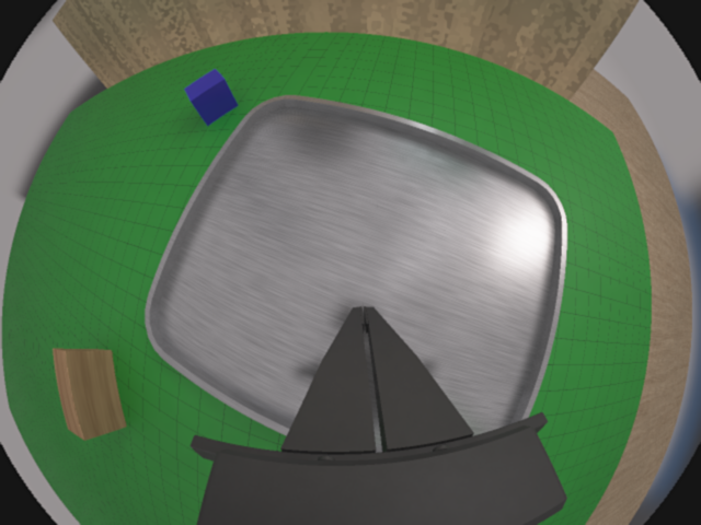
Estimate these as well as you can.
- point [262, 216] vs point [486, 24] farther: point [486, 24]
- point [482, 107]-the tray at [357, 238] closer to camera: tray at [357, 238]
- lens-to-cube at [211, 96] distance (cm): 17.4
